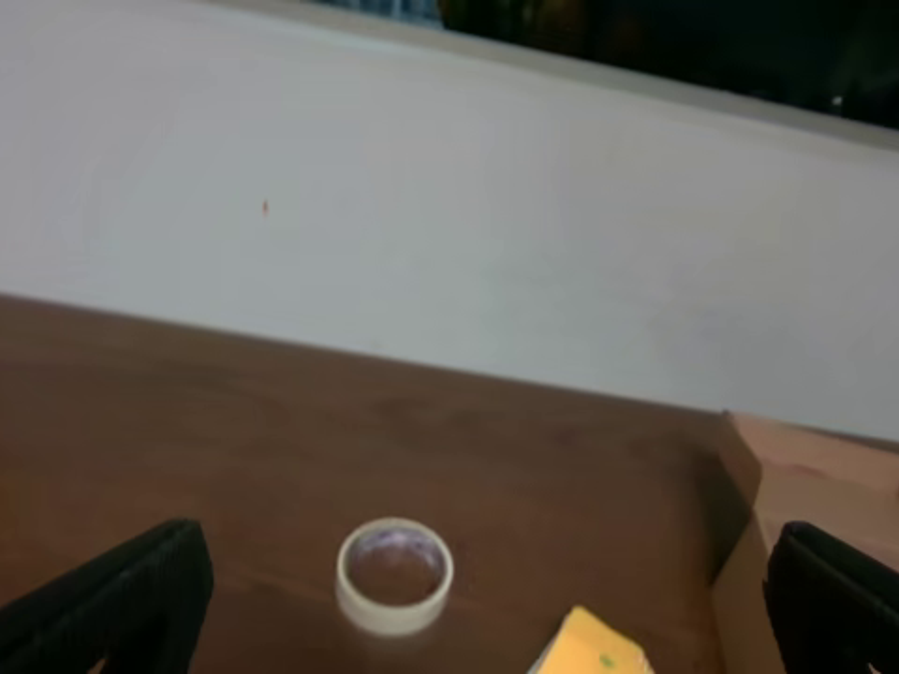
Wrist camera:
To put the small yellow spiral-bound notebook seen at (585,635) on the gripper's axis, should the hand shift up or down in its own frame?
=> The gripper should go down.
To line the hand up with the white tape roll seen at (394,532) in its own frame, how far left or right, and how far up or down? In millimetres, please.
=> You'd move 76 millimetres to the left and 302 millimetres down.
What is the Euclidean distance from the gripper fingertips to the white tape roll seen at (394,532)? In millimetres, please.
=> I estimate 445 millimetres.
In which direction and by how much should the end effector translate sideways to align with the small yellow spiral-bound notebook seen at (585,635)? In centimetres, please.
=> That's 7.7 centimetres to the right.
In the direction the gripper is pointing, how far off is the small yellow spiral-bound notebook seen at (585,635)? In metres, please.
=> Estimated 0.244 metres.
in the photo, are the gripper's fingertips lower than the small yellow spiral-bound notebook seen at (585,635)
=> No.
